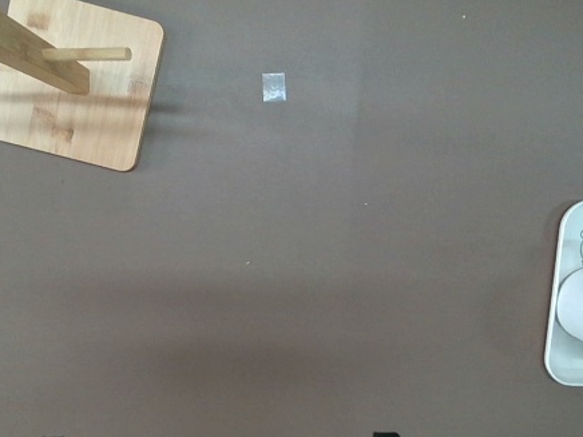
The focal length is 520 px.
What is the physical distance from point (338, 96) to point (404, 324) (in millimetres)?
268

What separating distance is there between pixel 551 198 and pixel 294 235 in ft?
0.967

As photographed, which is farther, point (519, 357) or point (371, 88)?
point (519, 357)

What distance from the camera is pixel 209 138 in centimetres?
56.8

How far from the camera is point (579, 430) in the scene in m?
0.635

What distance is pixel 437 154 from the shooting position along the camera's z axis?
23.32 inches

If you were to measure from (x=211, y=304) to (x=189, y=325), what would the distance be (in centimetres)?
3.6

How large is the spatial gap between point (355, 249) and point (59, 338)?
1.158ft

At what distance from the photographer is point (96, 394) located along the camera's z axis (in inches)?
22.73

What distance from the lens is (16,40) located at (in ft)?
1.205

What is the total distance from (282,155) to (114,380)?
0.322 metres

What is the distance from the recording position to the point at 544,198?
0.608 meters

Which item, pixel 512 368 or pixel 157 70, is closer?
pixel 157 70

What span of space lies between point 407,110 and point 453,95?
0.054 meters

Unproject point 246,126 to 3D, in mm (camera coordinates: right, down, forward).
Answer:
(-50, -100, 570)

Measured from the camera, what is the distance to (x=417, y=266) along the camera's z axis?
60.0 centimetres

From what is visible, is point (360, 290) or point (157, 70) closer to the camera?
point (157, 70)

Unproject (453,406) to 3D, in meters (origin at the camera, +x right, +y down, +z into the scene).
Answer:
(0.193, 0.225, 0.618)

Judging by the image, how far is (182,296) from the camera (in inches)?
22.76

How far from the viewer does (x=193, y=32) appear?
55.7 centimetres

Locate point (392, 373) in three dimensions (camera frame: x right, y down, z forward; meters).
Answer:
(0.118, 0.183, 0.608)
